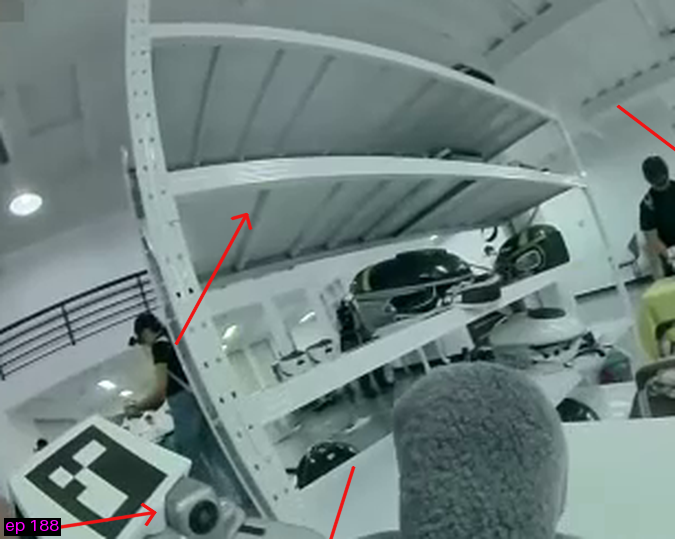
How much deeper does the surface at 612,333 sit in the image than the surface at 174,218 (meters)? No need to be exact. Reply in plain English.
Measured from the camera, the surface at 612,333 sits behind the surface at 174,218 by 0.53 meters.
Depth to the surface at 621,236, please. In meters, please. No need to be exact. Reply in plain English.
The photo places the surface at 621,236 at a depth of 4.01 meters.
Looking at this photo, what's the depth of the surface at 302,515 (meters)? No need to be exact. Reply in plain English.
The camera sees the surface at 302,515 at a depth of 0.49 meters.
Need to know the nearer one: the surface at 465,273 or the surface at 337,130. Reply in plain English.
In this photo, of the surface at 465,273 and the surface at 337,130, the one closer to the camera is the surface at 465,273.
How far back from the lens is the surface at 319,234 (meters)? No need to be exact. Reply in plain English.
Looking through the camera, the surface at 319,234 is about 1.25 meters away.
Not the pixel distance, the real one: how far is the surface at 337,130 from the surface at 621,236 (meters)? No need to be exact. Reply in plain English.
The actual distance between the surface at 337,130 and the surface at 621,236 is close to 4.96 meters.
